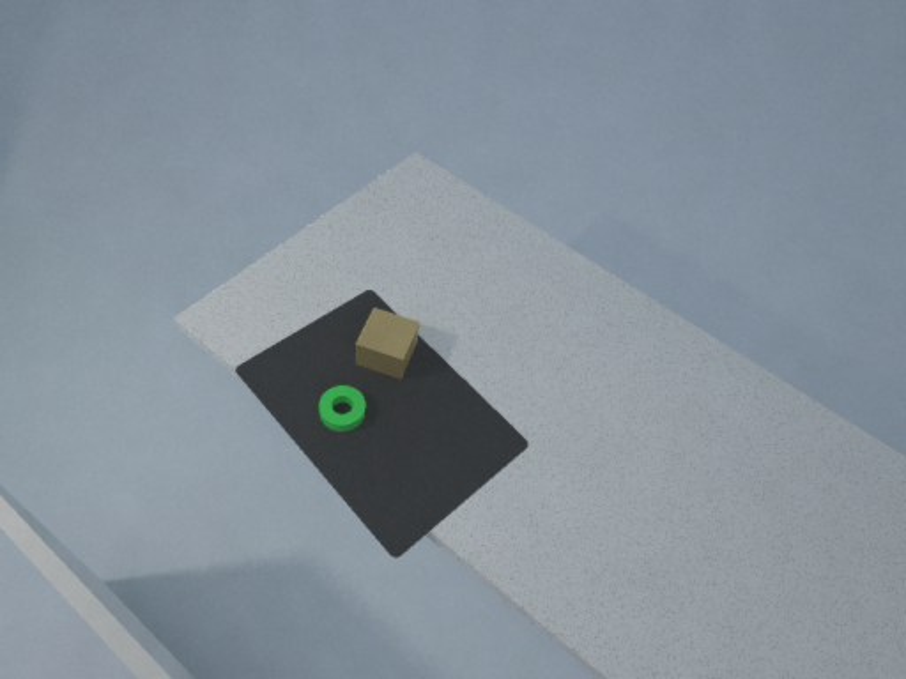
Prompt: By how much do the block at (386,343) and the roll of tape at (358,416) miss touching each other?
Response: ~0.05 m

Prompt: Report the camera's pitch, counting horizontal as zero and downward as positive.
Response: ~53°

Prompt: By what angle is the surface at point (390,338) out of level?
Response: ~0°

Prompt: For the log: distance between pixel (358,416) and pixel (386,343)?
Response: ~0.12 m

